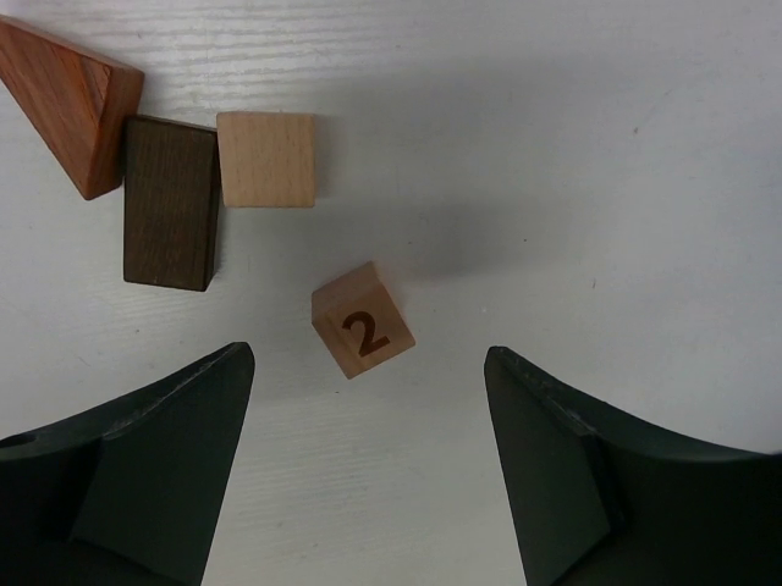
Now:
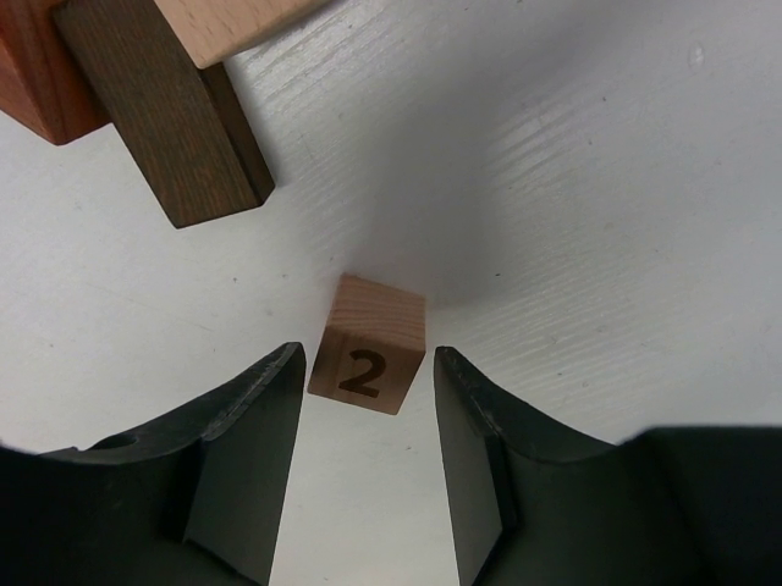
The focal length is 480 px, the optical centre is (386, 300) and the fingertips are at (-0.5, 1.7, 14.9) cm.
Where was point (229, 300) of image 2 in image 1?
[120, 345]
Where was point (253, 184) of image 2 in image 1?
[205, 276]
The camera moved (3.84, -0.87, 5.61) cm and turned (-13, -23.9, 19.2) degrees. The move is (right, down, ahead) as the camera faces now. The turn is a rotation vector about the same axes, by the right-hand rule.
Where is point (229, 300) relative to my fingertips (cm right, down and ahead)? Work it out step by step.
In image 1: (120, 345)
Lens distortion: small
With the camera's turn undone = (120, 345) rotated by (13, 23.9, -19.2) degrees = (350, 281)
Disparity in x = 350 − 229 = 121 px
Pixels from centre = 350 − 386 = -36 px
Depth = (focal length × move right − pixels from centre × move ahead) ÷ disparity = (480 × 3.84 − (-36) × 5.61) ÷ 121 = (1843.2 − (-201.96)) ÷ 121 = 2045.16 ÷ 121 = 16.9 cm
Right of the camera = (x − centre x) × depth ÷ focal length = (229 − 386) × 16.9 ÷ 480 = -5.5 cm
Down from the camera = (y − centre y) × depth ÷ focal length = (300 − 300) × 16.9 ÷ 480 = 0.0 cm
Offset = (right, down, depth) − fingertips = (-5.5, 0.0, 16.9) − (-0.5, 1.7, 14.9) = (-5.0, -1.7, 2.0) cm
Between the fingers? no
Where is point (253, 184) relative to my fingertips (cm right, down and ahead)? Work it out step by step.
In image 1: (205, 276)
Lens distortion: small
With the camera's turn undone = (205, 276) rotated by (13, 23.9, -19.2) degrees = (393, 196)
Disparity in x = 393 − 253 = 140 px
Pixels from centre = 393 − 386 = 7 px
Depth = (focal length × move right − pixels from centre × move ahead) ÷ disparity = (480 × 3.84 − 7 × 5.61) ÷ 140 = (1843.2 − 39.27) ÷ 140 = 1803.93 ÷ 140 = 12.9 cm
Right of the camera = (x − centre x) × depth ÷ focal length = (253 − 386) × 12.9 ÷ 480 = -3.6 cm
Down from the camera = (y − centre y) × depth ÷ focal length = (184 − 300) × 12.9 ÷ 480 = -3.1 cm
Offset = (right, down, depth) − fingertips = (-3.6, -3.1, 12.9) − (-0.5, 1.7, 14.9) = (-3.1, -4.8, -2.0) cm
Between the fingers? no
